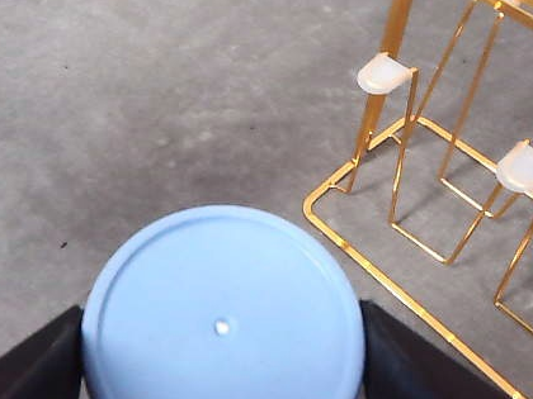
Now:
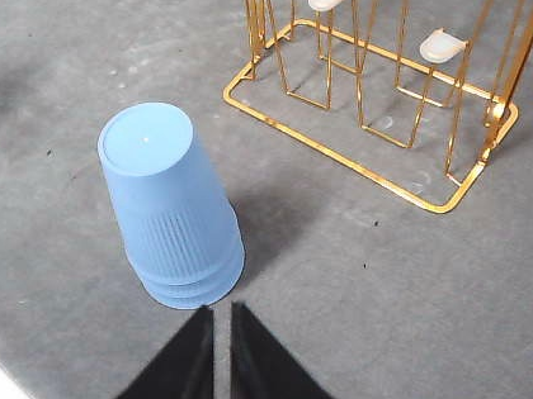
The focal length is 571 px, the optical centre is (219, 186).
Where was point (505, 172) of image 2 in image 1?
out of view
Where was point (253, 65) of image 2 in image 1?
[348, 171]
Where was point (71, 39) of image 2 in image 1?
[116, 84]
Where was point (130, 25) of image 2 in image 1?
[192, 79]
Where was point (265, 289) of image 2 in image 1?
out of view
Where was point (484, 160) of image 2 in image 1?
out of view
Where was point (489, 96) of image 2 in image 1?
out of view
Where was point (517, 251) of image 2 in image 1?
out of view
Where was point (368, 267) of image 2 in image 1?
out of view
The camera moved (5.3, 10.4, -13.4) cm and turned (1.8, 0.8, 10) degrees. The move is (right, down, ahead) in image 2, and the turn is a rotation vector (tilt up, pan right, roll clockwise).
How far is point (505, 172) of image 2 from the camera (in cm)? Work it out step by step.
Match in image 1: out of view, so can't triangulate
Depth by eye ≈ 44.6 cm
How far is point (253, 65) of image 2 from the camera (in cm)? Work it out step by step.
Match in image 1: (348, 171)
Lens distortion: small
Without the rotation = (348, 171) rotated by (-1.8, -0.8, -10) degrees = (337, 167)
Disparity in y = 167 - 65 = 102 px
Pixels from centre = 167 - 186 = -19 px
Depth = (focal length × move down - pixels from centre × move ahead) / disparity = (571 × 10.4 - (-19) × (-13.4)) / 102 = (5938.4 - 254.6) / 102 = 5683.8 / 102 = 55.7 cm
